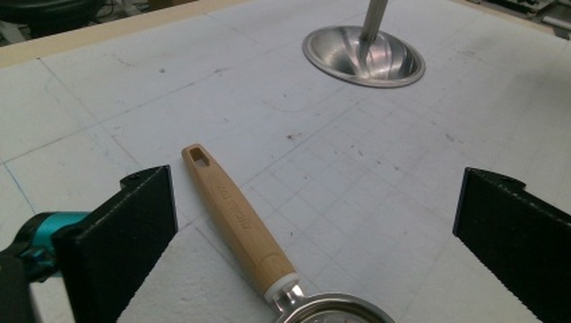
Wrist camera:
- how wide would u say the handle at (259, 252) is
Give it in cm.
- approximately 2.3 centimeters
